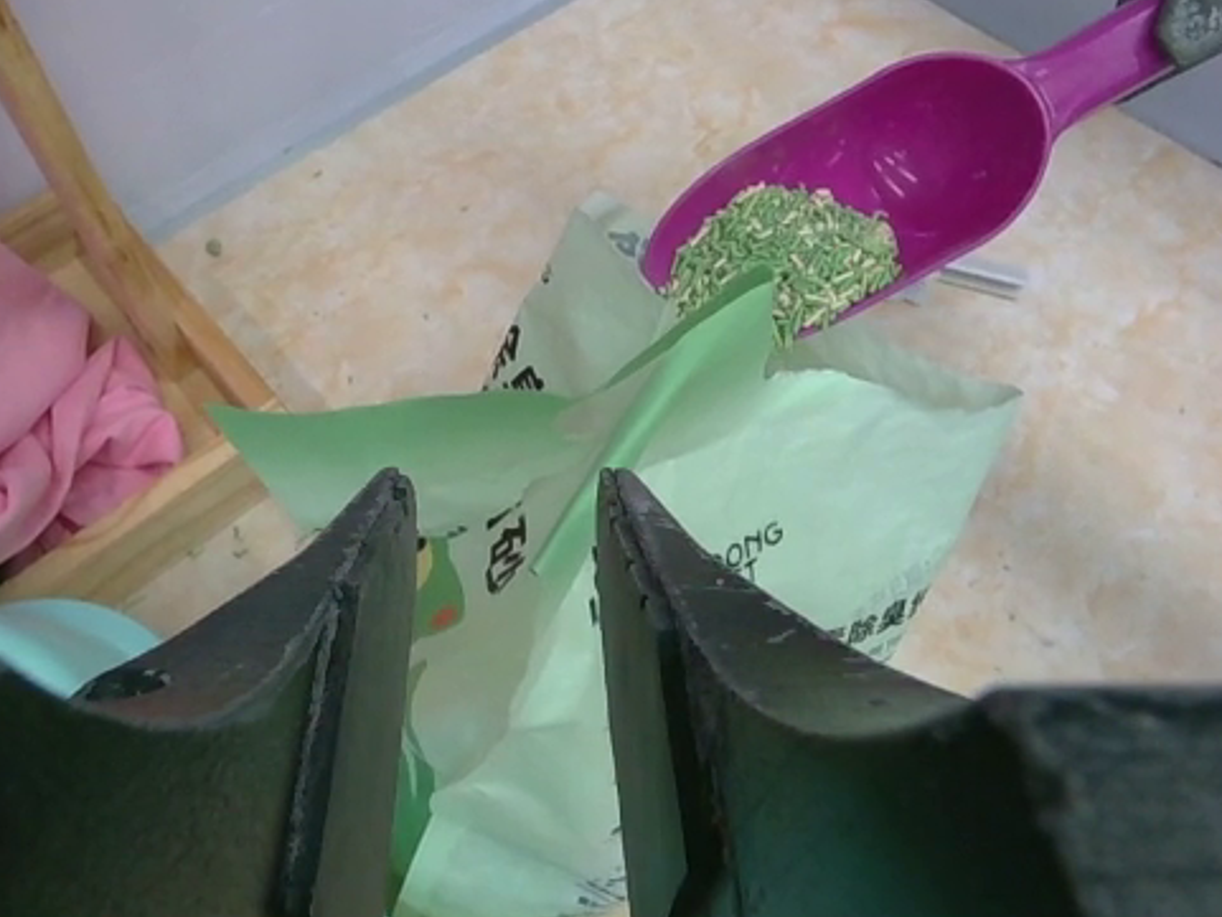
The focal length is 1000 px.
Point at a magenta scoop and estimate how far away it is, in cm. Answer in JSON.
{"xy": [936, 148], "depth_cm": 29.3}
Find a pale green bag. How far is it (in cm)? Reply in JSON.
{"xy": [829, 461], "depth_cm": 27.9}
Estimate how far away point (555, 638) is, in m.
0.245
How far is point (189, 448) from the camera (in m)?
0.551
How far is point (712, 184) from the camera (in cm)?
29.6
